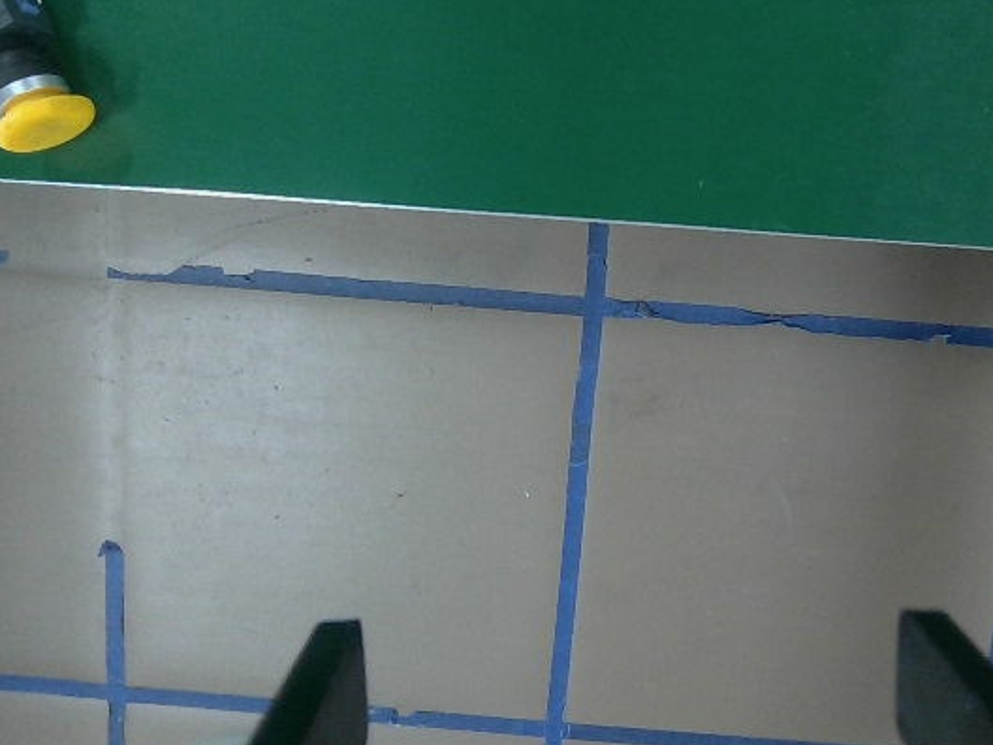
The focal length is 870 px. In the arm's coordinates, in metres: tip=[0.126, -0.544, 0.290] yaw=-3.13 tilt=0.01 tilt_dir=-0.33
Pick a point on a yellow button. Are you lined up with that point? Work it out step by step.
Yellow button: at (36, 121)
Spot straight below the gripper: (591, 374)
Gap right in the image ≈ -0.217 m
Gap up in the image ≈ 0.122 m
Image right, in the arm's axes = (cos(yaw), sin(yaw)) = (cos(-3.13), sin(-3.13)) = (-1.000, -0.012)
Image up, in the arm's axes = (-sin(yaw), cos(yaw)) = (0.012, -1.000)
Move = gap right · image right + gap up · image up = -0.217 · (-1.000, -0.012) + 0.122 · (0.012, -1.000) = (0.218, -0.119) m
Goal = tip + move = (0.126, -0.544) + (0.218, -0.119) = (0.344, -0.663) m
Length of the move = √(0.218² + (-0.119)²) = 0.248 m
Lined up (within 0.02 m)? 0.248 ≥ 0.02, so no
